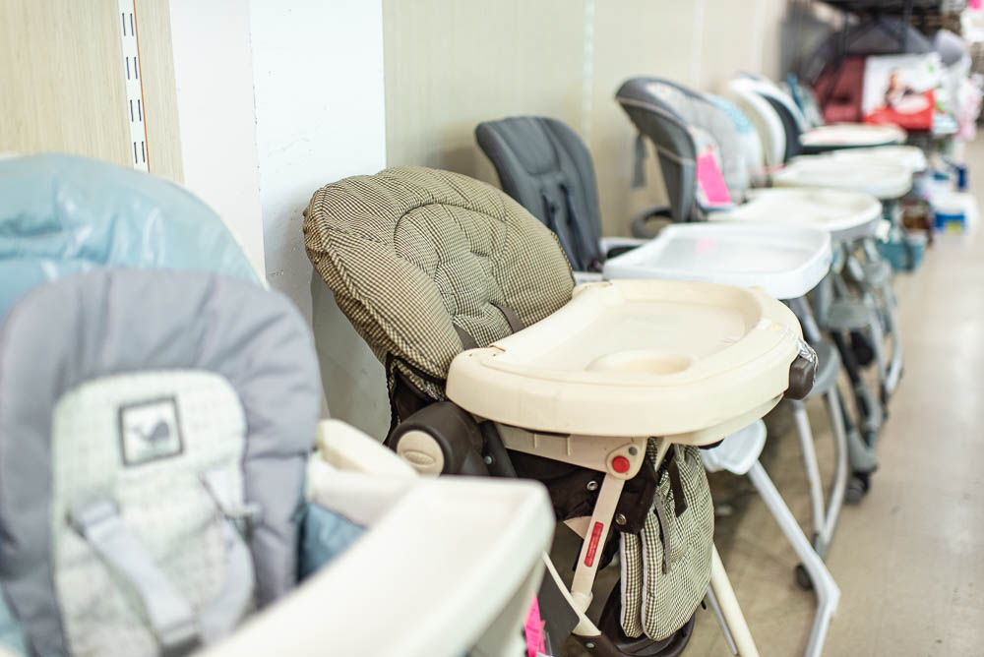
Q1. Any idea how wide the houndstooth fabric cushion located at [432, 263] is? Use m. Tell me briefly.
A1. 0.38 m

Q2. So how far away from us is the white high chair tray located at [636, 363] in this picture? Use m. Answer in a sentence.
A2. I'd estimate 1.78 m.

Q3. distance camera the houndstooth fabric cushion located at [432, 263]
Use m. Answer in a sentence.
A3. The depth is 1.88 m.

